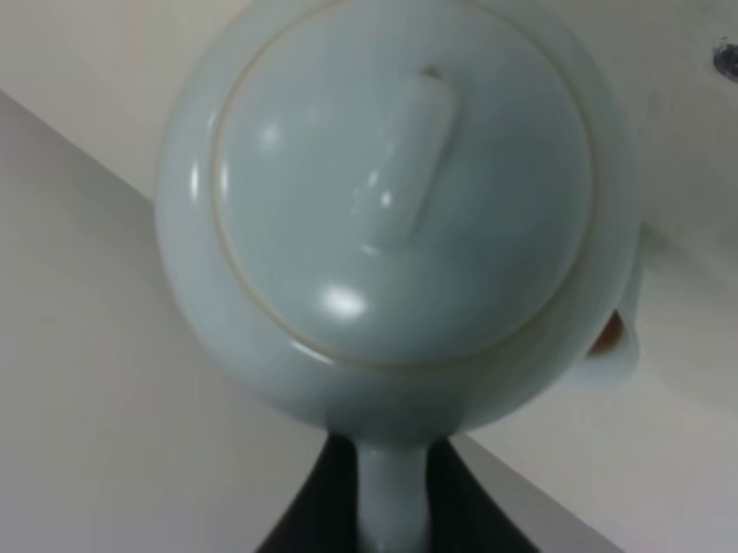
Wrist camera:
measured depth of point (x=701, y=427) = 28 cm
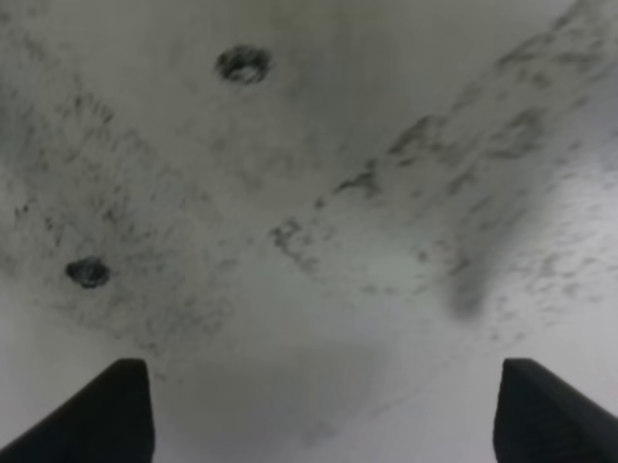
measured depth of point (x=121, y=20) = 12 cm
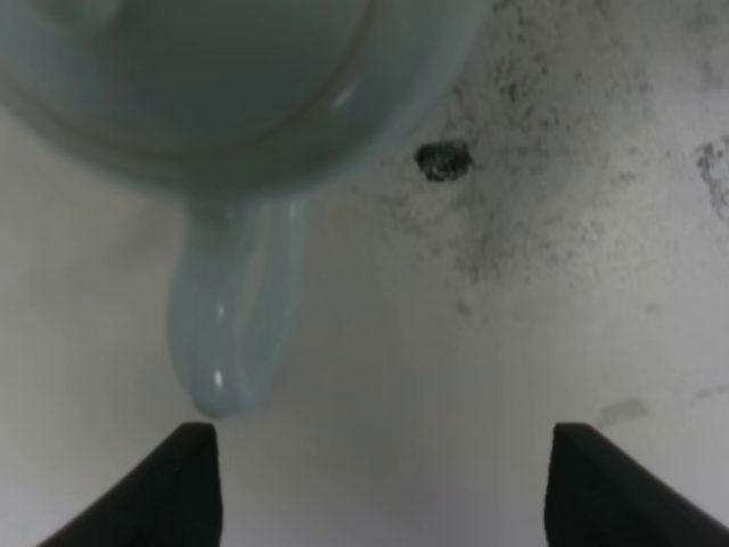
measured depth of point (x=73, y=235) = 17 cm
